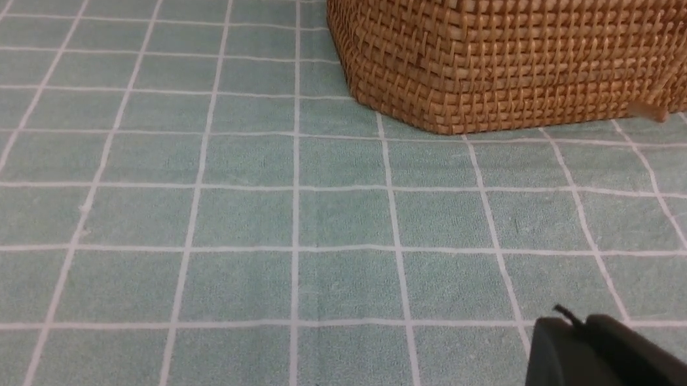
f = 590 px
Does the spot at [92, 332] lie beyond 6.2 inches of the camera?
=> Yep.
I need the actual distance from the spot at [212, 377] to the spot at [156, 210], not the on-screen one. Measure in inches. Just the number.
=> 3.6
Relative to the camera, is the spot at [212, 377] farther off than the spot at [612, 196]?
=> Nope.
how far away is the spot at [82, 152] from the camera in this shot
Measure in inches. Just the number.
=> 11.8
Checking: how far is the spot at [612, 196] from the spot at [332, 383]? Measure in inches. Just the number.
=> 7.2
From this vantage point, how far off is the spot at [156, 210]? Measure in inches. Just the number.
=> 10.8
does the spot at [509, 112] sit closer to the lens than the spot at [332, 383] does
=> Nope.
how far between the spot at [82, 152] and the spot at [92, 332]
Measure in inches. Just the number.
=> 4.3
